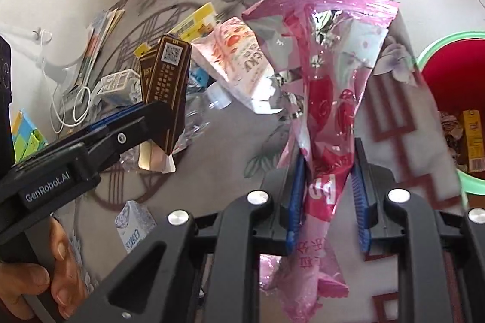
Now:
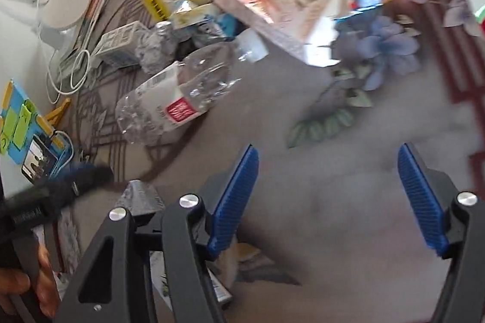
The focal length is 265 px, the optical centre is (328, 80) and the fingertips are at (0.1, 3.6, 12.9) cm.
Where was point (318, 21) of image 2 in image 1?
[259, 81]
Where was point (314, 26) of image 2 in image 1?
[256, 85]
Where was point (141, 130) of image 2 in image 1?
[135, 160]
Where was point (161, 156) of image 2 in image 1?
[152, 183]
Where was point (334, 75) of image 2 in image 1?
[280, 120]
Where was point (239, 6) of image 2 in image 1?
[207, 64]
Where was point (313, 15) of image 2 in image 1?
[256, 76]
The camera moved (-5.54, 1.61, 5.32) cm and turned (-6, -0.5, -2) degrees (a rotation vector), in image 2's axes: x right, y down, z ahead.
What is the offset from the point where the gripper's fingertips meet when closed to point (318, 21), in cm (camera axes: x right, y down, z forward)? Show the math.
Match in image 1: (259, 81)
Lens distortion: small
Corrected for the turn = (259, 81) rotated by (6, 0.5, 2) degrees = (262, 51)
Disparity in x = 262 - 318 = -56 px
Pixels from centre = 262 - 328 = -66 px
Depth = (focal length * move right - pixels from centre * move ahead) / disparity = (265 * (-5.54) - (-66) * 5.32) / (-56) = (-1468.1 - (-351.12)) / (-56) = -1116.98 / (-56) = 19.9 cm
Right of the camera = (x - centre x) * depth / focal length = (318 - 328) * 19.9 / 265 = -0.8 cm
Down from the camera = (y - centre y) * depth / focal length = (21 - 80) * 19.9 / 265 = -4.4 cm
Offset = (right, down, depth) - fingertips = (-0.8, -4.4, 19.9) - (0.1, 3.6, 12.9) = (-0.9, -8.0, 7.0) cm
Between the fingers? no
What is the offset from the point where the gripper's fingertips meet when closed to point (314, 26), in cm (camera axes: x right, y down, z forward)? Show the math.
Match in image 1: (256, 85)
Lens distortion: small
Corrected for the turn = (256, 85) rotated by (6, 0.5, 2) degrees = (259, 55)
Disparity in x = 259 - 314 = -55 px
Pixels from centre = 259 - 328 = -69 px
Depth = (focal length * move right - pixels from centre * move ahead) / disparity = (265 * (-5.54) - (-69) * 5.32) / (-55) = (-1468.1 - (-367.08)) / (-55) = -1101.02 / (-55) = 20.0 cm
Right of the camera = (x - centre x) * depth / focal length = (314 - 328) * 20.0 / 265 = -1.1 cm
Down from the camera = (y - centre y) * depth / focal length = (26 - 80) * 20.0 / 265 = -4.1 cm
Offset = (right, down, depth) - fingertips = (-1.1, -4.1, 20.0) - (0.1, 3.6, 12.9) = (-1.2, -7.7, 7.1) cm
Between the fingers? no
